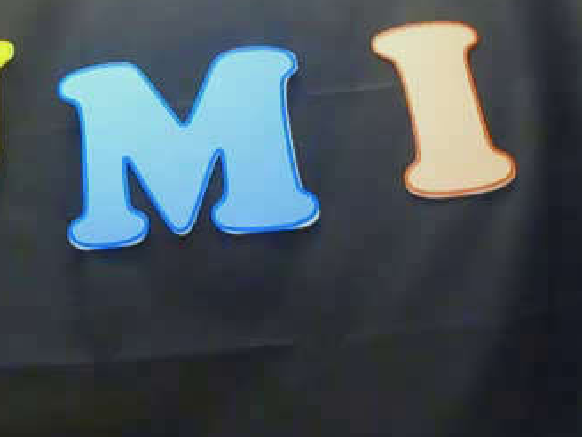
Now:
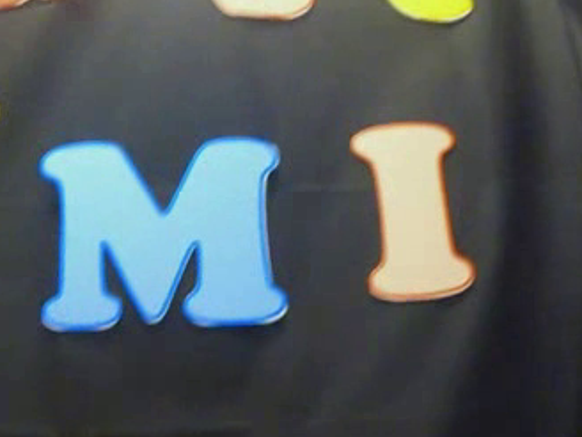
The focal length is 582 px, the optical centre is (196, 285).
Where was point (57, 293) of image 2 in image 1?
[83, 213]
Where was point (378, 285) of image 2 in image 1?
[415, 183]
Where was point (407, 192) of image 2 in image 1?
[435, 89]
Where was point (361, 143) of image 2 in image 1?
[381, 44]
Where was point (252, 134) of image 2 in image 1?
[268, 42]
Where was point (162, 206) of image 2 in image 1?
[182, 118]
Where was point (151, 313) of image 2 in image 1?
[180, 225]
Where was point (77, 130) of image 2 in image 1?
[92, 56]
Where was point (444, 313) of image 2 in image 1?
[488, 209]
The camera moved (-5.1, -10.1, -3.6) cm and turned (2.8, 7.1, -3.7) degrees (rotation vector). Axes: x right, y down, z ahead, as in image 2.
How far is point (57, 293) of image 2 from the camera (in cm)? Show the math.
Match in image 1: (83, 213)
Lens distortion: too large to triangulate
Estimated depth ≈ 81.1 cm
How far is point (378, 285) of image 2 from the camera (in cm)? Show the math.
Match in image 1: (415, 183)
Lens distortion: too large to triangulate
Estimated depth ≈ 80.3 cm
